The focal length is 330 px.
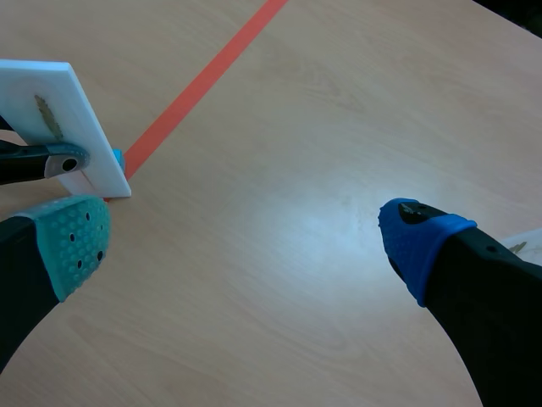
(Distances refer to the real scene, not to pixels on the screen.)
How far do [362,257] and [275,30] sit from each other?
0.283 m

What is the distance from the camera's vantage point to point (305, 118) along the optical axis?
36.0 centimetres

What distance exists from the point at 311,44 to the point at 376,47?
0.281ft

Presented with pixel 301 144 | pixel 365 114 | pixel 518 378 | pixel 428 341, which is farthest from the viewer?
pixel 365 114

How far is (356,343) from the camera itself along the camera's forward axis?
288mm

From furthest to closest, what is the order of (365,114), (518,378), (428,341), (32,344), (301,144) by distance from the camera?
(365,114) → (301,144) → (428,341) → (32,344) → (518,378)

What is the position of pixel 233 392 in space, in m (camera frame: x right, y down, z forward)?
(-0.034, 0.151, 0.260)

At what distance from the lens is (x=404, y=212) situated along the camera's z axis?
9.7cm

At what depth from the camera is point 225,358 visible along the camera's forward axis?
267 millimetres

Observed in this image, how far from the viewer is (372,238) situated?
32.4 centimetres

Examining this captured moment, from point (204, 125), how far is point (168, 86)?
5.9 centimetres

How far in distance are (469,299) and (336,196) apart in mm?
261

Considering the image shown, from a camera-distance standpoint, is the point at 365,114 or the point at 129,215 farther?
the point at 365,114

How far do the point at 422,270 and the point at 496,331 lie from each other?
0.026m

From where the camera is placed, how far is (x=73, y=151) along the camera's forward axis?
0.719 ft

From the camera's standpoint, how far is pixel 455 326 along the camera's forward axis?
81 mm

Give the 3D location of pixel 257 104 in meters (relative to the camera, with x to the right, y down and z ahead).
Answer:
(-0.020, -0.104, 0.356)

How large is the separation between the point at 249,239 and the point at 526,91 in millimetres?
418

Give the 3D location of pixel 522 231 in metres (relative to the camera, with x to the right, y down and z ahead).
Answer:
(0.268, 0.033, 0.356)

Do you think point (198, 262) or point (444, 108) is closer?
point (198, 262)

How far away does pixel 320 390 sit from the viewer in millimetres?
271

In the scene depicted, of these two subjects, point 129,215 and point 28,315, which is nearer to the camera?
point 28,315

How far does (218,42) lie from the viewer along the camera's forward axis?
0.376 meters
